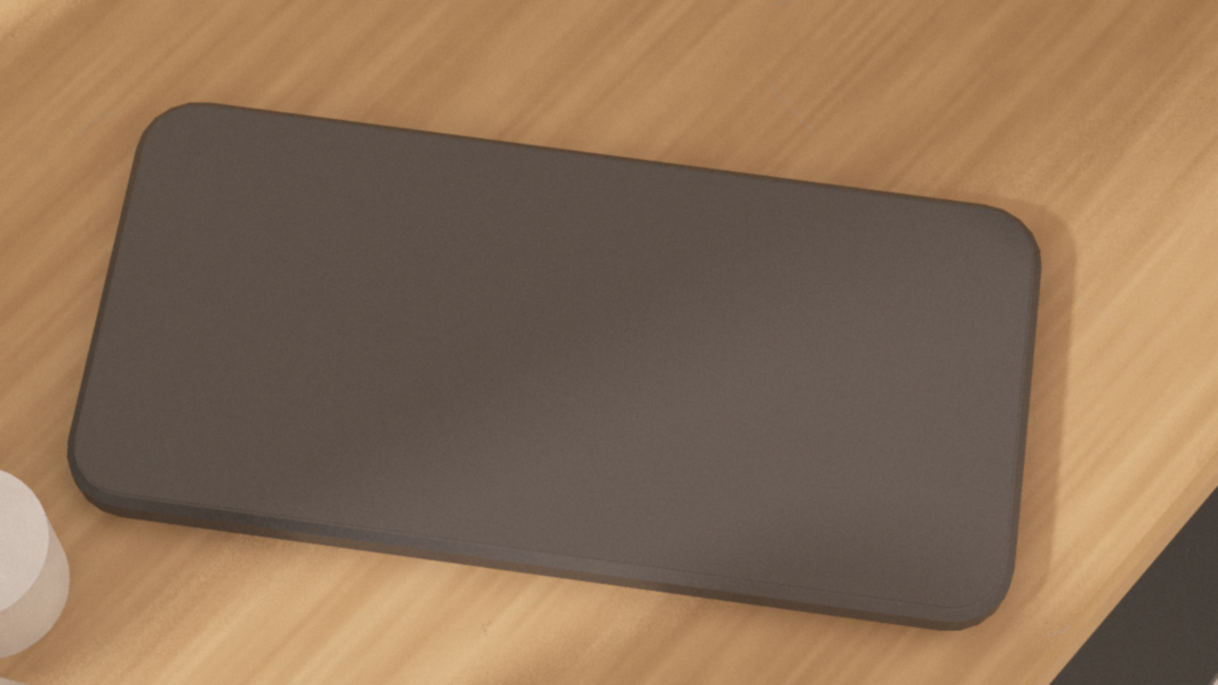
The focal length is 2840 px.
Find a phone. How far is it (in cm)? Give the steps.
Pixel: (564, 365)
Endpoints: (100, 298), (1027, 426)
Apparent span = √((1027 - 100)² + (426 - 298)²) = 936 px
True span ≈ 16.1 cm
Depth = focal length × true span / apparent span = 2840 × 16.1 / 936 = 48.9 cm
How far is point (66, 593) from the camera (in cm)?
47.7
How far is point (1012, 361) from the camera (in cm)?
48.8
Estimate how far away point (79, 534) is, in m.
0.48
